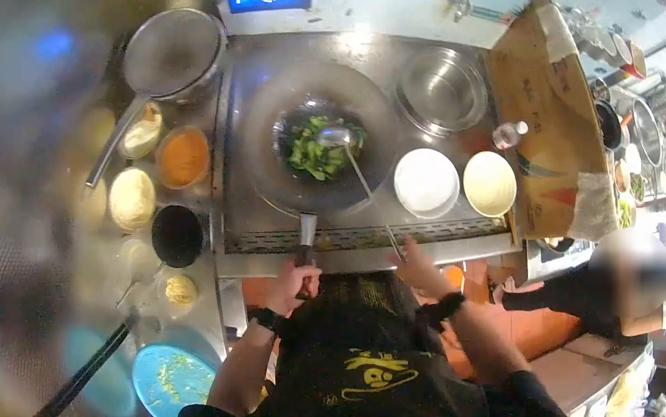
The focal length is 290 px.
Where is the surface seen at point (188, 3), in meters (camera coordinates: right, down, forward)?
(-0.463, -0.593, 0.639)

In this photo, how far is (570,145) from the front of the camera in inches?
24.63

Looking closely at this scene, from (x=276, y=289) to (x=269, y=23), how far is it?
76.8cm

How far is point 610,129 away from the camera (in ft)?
2.092

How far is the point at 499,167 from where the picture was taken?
802 mm

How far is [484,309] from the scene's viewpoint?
5.348ft

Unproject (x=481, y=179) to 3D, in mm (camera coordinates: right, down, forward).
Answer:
(456, -86, 813)

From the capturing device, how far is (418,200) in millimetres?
809

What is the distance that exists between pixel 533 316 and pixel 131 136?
7.508ft

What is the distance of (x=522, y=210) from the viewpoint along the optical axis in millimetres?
806

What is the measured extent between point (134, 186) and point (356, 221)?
2.146 ft

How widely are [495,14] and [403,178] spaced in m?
0.627

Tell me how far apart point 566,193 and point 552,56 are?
1.422 feet

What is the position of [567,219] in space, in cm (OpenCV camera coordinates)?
(75.5, 5.4, 72.2)

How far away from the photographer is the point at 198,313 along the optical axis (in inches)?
28.08

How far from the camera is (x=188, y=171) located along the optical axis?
74.4 cm

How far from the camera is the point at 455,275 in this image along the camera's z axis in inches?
43.65

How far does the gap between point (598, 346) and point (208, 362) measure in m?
2.135
